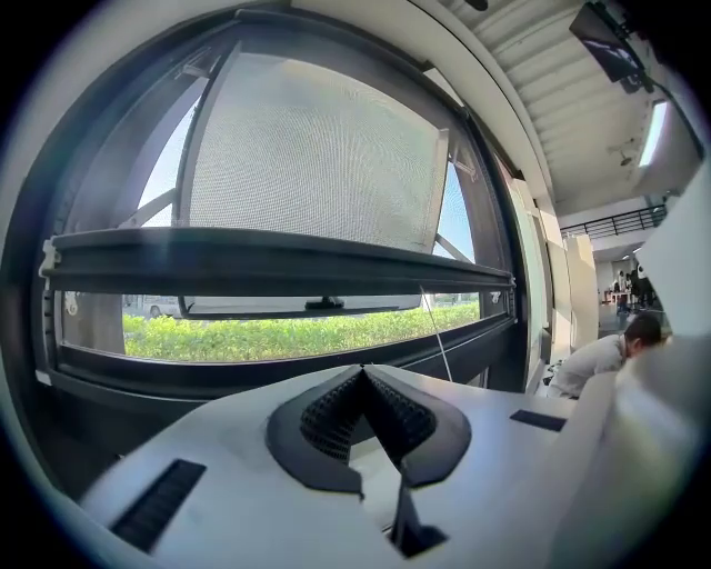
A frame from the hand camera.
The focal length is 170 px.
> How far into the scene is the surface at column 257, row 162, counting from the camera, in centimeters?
about 32.4 cm
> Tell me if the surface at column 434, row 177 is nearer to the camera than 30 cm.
no
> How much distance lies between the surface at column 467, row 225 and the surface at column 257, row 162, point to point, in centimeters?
about 67.5 cm
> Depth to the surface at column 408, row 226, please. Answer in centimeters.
about 58.0 cm
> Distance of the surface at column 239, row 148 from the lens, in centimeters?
about 29.1 cm
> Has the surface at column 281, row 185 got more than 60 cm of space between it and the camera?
no
